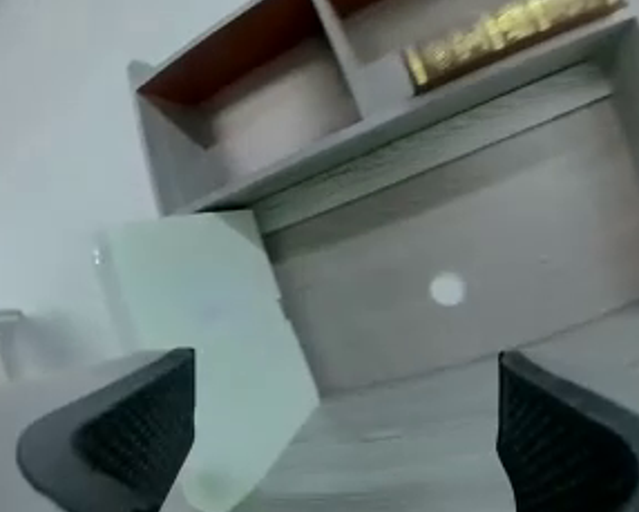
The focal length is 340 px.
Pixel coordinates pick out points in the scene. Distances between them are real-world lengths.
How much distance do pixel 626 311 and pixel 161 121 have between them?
0.722m

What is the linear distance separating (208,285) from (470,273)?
338mm

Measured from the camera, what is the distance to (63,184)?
0.766m

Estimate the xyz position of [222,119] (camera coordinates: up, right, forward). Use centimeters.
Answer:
(22.9, -17.0, 53.6)

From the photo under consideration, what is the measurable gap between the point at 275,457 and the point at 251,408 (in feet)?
0.239

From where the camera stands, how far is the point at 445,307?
461mm

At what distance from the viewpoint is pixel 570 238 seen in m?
0.380

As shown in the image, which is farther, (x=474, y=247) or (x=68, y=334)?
(x=68, y=334)

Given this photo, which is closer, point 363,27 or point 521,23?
point 521,23

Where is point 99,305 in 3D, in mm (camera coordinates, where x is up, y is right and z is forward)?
(-137, -542, 773)

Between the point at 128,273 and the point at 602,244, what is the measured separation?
0.559m

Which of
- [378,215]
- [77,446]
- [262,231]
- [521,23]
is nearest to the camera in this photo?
[77,446]

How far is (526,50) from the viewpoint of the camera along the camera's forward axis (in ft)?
0.799

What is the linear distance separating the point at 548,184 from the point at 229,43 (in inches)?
18.76

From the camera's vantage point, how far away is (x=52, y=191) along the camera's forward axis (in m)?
0.795

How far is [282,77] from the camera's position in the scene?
0.482 metres

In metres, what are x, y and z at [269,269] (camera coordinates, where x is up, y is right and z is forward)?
(-0.021, -0.076, 0.513)

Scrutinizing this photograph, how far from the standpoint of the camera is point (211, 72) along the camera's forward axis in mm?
464

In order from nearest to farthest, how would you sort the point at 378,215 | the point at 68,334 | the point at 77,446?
the point at 77,446
the point at 378,215
the point at 68,334

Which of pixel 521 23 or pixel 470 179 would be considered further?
pixel 470 179

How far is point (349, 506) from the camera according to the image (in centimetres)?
28.7

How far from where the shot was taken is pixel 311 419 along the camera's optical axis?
18.97 inches

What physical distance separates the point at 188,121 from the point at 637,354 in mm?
705
